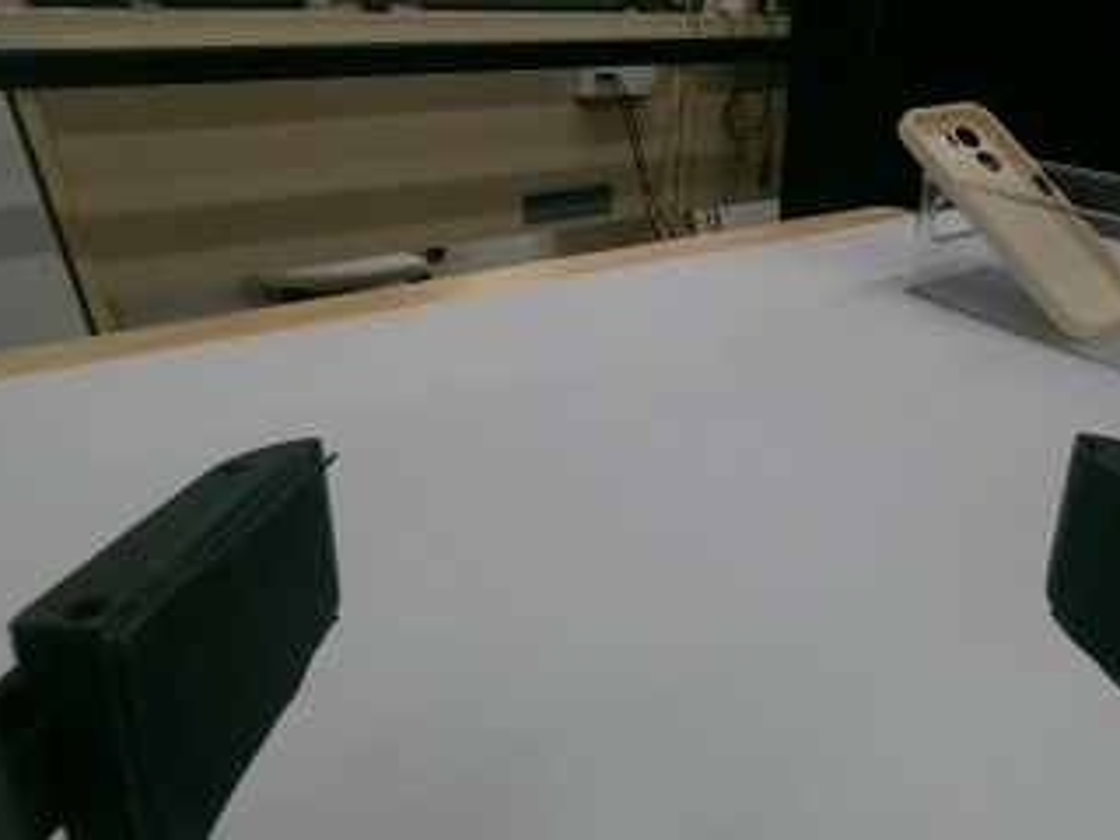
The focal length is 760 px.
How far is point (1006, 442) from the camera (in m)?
0.32
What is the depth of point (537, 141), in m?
1.53
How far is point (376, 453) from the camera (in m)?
0.30
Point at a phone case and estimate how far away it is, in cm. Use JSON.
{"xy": [1090, 295], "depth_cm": 41.1}
